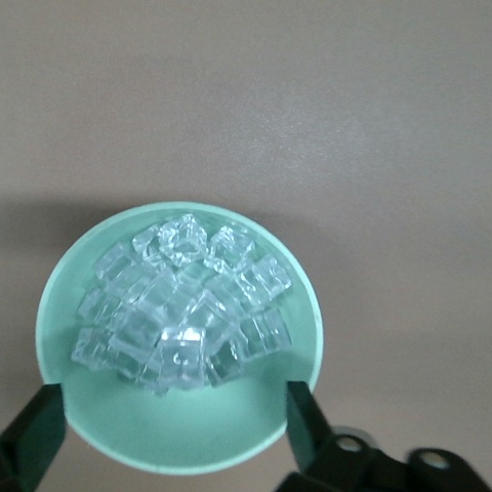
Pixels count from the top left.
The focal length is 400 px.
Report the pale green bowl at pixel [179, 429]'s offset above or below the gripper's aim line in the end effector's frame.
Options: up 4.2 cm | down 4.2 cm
down 4.2 cm
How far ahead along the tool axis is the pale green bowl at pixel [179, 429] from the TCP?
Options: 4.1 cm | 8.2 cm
4.1 cm
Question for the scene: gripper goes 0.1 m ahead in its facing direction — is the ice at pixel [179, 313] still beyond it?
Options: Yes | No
No
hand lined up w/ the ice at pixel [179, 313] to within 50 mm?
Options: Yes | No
Yes
